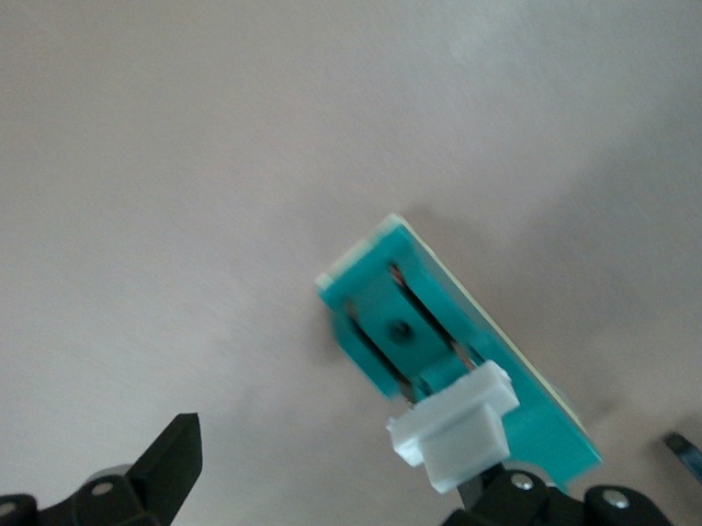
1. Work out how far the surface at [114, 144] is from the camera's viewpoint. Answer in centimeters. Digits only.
20
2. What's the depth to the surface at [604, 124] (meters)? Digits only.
0.16
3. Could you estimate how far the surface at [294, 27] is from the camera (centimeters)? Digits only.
18
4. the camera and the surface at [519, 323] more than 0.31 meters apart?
nope
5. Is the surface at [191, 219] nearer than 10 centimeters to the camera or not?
nope
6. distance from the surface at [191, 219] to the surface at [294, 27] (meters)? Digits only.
0.10
